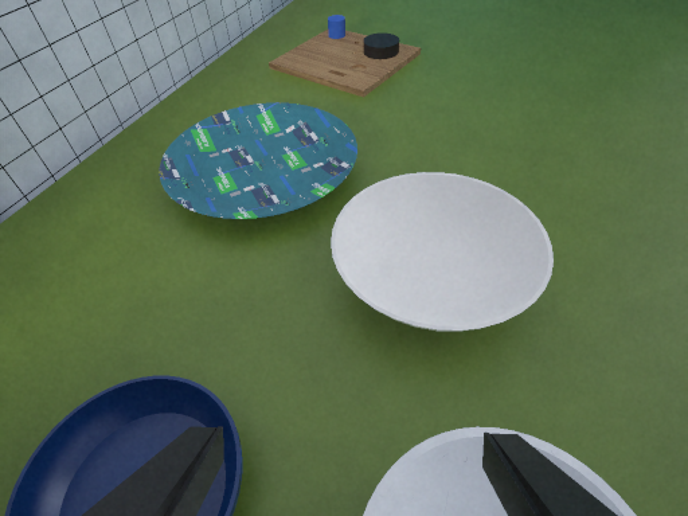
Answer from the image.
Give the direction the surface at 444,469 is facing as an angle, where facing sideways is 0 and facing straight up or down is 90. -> 36 degrees
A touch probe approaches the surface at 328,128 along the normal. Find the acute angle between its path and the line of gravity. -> 25 degrees
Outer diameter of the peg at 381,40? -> 5.2 cm
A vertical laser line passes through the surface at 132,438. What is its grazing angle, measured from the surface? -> 90 degrees
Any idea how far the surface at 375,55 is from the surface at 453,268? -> 39.1 cm
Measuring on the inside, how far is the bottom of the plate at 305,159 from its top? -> 1.6 cm
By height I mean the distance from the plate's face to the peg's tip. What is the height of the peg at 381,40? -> 1.6 cm
